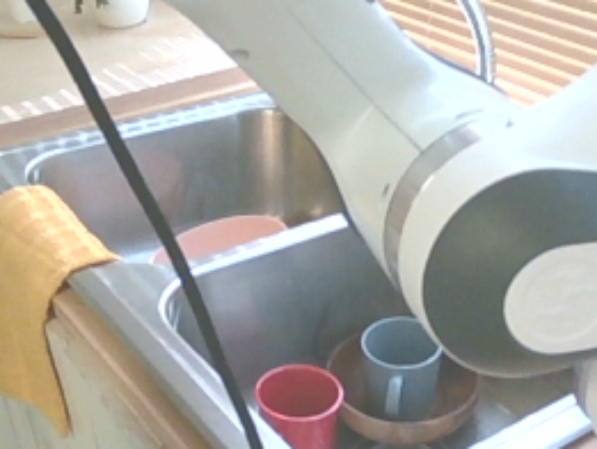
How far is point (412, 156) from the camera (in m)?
0.36
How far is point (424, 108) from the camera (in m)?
0.39
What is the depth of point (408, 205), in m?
0.35
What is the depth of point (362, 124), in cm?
40.4
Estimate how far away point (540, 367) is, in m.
0.34
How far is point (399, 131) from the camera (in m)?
0.38
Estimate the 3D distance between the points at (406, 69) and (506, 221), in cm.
12.3
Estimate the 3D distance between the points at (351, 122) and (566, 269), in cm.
13.7
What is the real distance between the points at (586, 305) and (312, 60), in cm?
15.7
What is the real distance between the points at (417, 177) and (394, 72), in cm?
7.5
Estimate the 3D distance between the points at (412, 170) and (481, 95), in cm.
6.0
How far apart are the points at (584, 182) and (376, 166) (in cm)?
10.3
